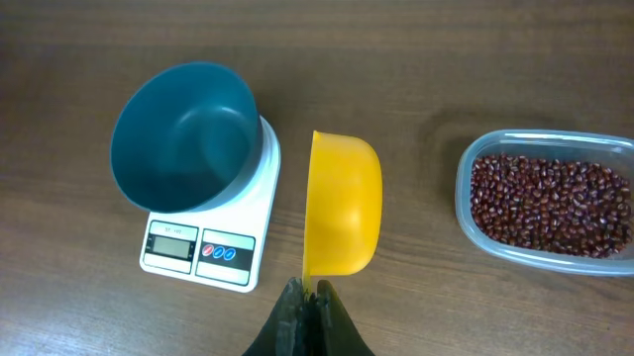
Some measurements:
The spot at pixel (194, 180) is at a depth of 39cm.
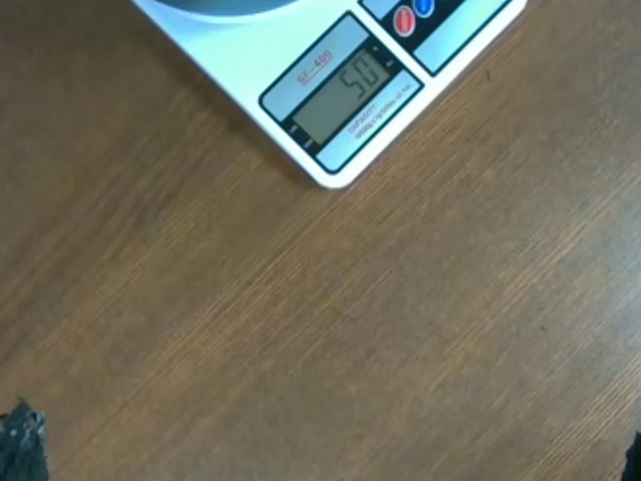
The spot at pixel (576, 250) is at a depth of 32cm.
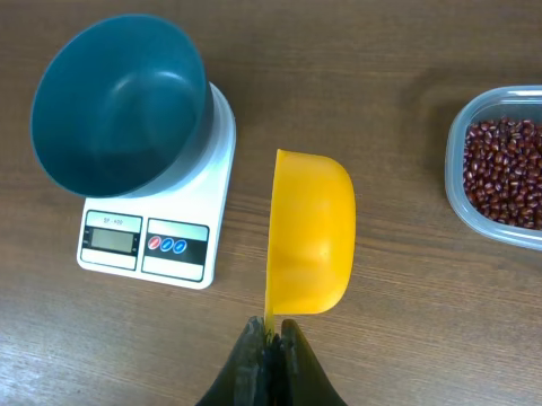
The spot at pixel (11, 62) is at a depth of 49cm.
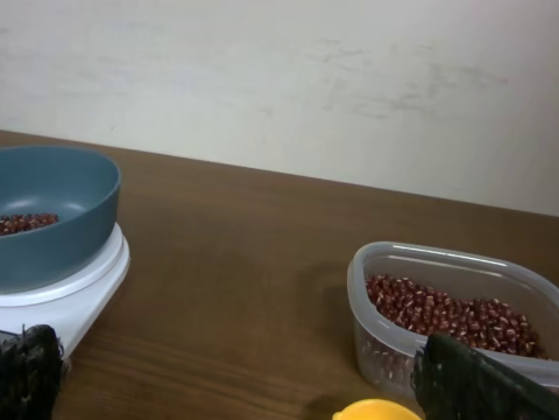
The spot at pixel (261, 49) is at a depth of 55cm.
